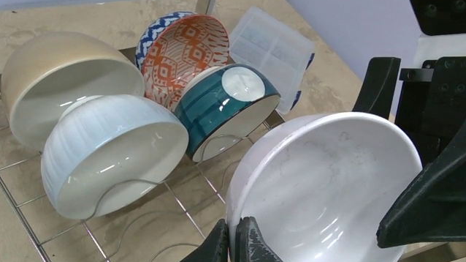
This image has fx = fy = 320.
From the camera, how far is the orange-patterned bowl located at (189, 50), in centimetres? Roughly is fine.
38 centimetres
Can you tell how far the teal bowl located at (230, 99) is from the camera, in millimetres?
277 millimetres
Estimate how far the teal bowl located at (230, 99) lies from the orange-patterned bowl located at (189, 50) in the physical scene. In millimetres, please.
148 millimetres
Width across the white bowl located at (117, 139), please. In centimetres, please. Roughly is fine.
10 centimetres
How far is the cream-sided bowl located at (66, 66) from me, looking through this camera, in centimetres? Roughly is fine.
23 centimetres
